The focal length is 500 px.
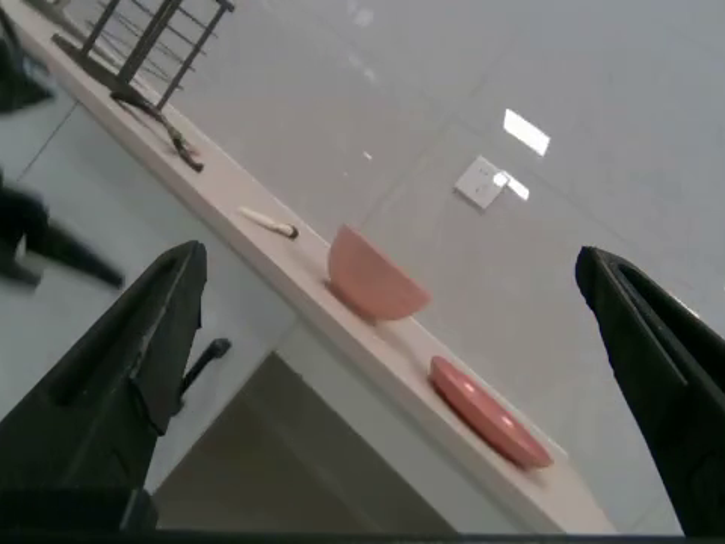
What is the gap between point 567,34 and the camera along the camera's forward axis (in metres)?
1.02

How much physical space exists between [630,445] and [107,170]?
0.96 meters

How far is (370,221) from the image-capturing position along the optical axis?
1.09 m

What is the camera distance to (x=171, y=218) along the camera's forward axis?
54.3 cm

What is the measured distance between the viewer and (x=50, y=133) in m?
0.60

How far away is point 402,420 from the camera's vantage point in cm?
45.1

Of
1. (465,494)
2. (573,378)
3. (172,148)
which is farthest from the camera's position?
(573,378)

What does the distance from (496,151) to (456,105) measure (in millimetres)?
137

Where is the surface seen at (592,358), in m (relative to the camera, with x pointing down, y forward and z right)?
(0.164, 0.944, 0.438)

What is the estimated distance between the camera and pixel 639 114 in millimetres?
964

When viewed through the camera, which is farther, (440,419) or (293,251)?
(293,251)

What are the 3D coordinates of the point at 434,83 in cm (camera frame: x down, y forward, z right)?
(-41.5, 108.5, 15.7)

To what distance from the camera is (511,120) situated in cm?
103.2

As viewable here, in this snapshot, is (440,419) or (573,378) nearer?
(440,419)

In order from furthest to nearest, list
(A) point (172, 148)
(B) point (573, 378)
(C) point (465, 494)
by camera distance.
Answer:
(B) point (573, 378) > (A) point (172, 148) > (C) point (465, 494)

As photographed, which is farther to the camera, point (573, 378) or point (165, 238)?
point (573, 378)

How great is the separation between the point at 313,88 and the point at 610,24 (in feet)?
2.11

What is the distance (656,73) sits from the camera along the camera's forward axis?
3.158 feet

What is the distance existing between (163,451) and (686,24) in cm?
115.6

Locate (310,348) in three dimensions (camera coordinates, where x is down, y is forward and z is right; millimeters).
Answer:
(74, 485, -51)

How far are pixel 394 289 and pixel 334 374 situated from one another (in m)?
0.13

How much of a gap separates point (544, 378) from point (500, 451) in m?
0.54

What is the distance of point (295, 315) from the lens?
493 millimetres
